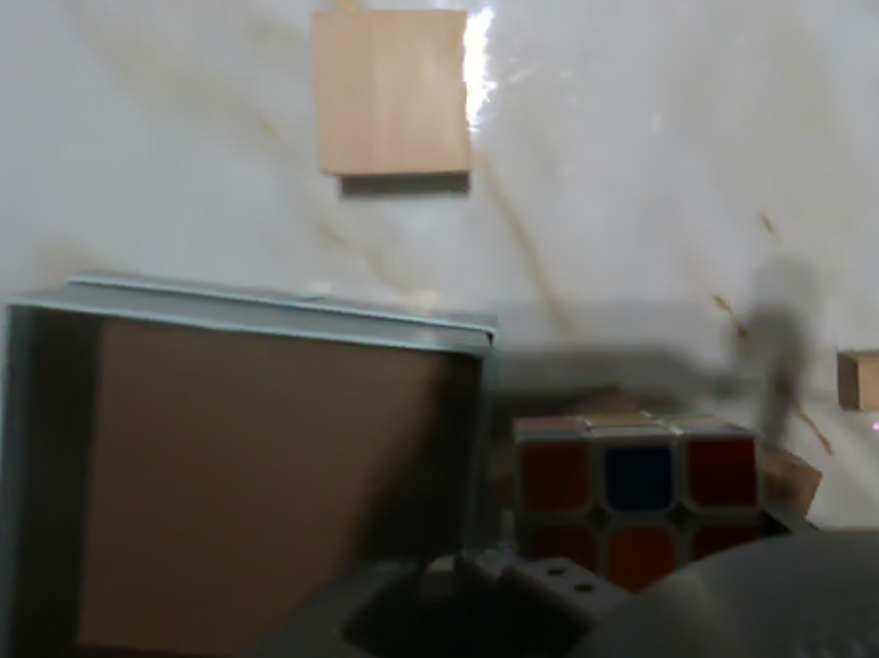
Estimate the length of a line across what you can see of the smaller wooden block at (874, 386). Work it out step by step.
Physical size: about 2.3 cm
Opposite edges: (874, 351), (874, 411)
Apparent size = 411 - 351 = 60 px
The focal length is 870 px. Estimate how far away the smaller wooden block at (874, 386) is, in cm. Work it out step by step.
Distance from the camera = focal length * physical size / apparent size = 870 * 2.3 / 60 = 33.3 cm
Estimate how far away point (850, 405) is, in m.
0.342
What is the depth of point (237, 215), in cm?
33.0
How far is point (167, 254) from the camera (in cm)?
33.1
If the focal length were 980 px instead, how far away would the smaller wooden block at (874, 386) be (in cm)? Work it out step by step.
Distance from the camera = focal length * physical size / apparent size = 980 * 2.3 / 60 = 37.6 cm
